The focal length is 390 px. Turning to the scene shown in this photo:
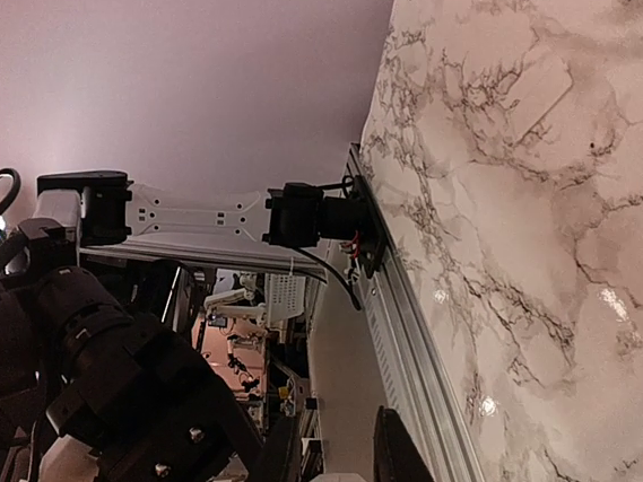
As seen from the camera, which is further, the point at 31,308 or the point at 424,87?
the point at 424,87

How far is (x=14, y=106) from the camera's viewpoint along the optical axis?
0.597 metres

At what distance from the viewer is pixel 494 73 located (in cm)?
26.0

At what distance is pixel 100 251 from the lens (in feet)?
2.676

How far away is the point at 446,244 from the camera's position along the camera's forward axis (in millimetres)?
326

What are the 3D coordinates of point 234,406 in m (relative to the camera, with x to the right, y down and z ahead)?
(-0.035, 0.067, 0.144)

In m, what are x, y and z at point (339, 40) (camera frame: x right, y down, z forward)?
(0.030, -0.343, 0.605)

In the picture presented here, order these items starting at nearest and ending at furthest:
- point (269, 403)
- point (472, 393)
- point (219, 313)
point (472, 393) < point (219, 313) < point (269, 403)

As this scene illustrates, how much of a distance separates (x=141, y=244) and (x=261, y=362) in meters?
3.277

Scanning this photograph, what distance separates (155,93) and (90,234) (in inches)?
12.76

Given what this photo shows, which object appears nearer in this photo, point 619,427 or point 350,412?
point 619,427

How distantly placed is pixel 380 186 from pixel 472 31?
0.272m

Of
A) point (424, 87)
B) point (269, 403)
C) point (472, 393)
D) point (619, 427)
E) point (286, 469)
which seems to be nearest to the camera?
point (286, 469)

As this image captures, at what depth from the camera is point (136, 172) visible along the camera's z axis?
71.5 cm

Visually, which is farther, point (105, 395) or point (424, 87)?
point (424, 87)

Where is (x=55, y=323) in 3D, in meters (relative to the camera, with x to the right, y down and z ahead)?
(-0.140, 0.044, 0.170)

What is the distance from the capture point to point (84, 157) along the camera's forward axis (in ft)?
2.243

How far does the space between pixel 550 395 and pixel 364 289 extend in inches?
15.20

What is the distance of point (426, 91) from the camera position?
391 millimetres

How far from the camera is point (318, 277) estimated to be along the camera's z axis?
0.867 m

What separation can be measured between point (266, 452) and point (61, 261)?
0.215 m

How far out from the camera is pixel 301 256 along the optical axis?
87.2cm

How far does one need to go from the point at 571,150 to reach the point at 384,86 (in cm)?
40.8
